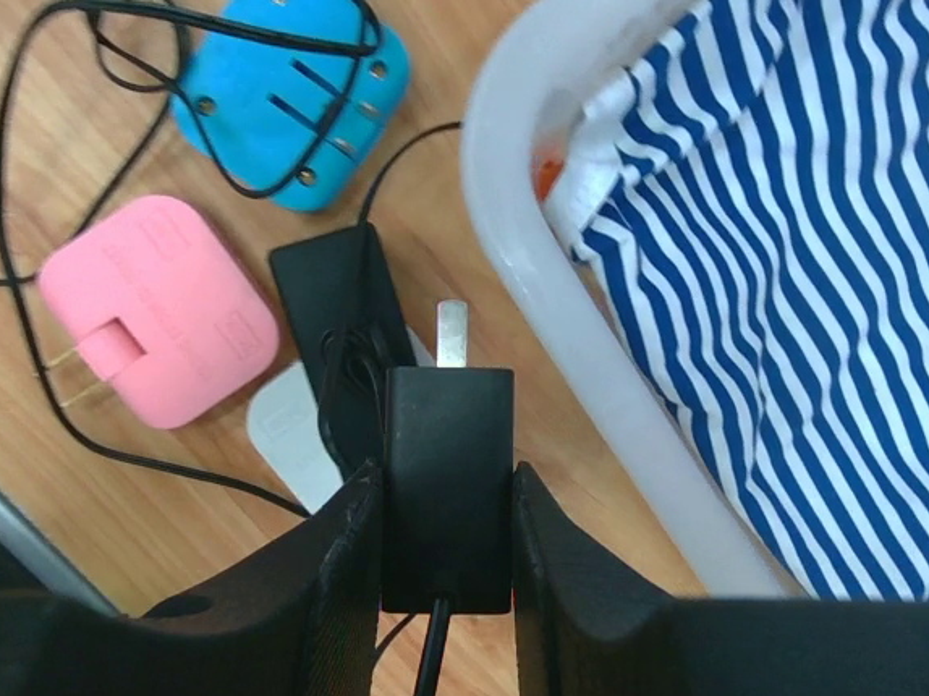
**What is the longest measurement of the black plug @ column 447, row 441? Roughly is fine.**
6 cm, roughly.

